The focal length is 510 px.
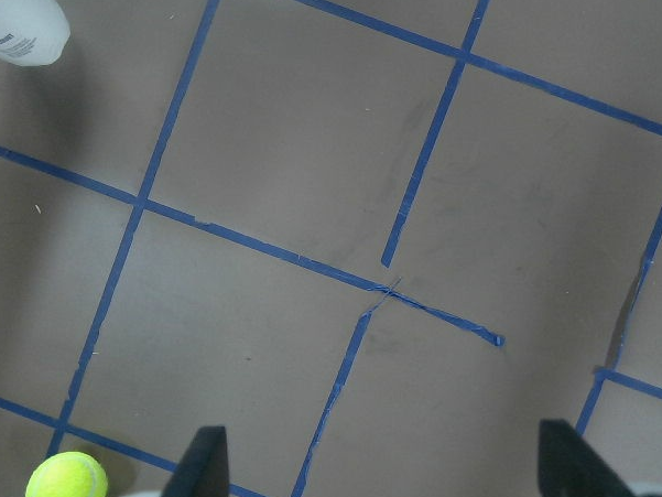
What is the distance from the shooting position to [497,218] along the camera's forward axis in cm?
48.8

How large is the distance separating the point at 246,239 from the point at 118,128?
16.3 cm

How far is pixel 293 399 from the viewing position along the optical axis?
50.0 cm

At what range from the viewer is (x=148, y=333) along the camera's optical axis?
1.647ft

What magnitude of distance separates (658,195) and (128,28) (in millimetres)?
531

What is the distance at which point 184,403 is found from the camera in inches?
19.82

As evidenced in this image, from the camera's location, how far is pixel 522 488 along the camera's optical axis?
1.627 feet

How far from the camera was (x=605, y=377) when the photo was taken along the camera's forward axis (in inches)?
19.26

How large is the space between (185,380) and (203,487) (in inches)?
15.89

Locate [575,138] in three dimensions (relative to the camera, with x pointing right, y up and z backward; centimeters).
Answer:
(23.3, 10.5, -48.2)

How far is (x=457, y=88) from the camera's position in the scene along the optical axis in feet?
1.590

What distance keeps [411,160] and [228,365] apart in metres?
0.266

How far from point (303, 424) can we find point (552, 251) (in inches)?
11.56

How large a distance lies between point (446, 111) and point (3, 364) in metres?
0.497

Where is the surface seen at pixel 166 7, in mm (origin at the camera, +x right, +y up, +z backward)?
(-156, 230, -491)

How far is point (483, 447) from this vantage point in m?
0.496

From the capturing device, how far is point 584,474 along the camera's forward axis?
11.6cm

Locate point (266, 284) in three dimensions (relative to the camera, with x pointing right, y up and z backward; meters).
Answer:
(-0.063, -0.035, -0.497)
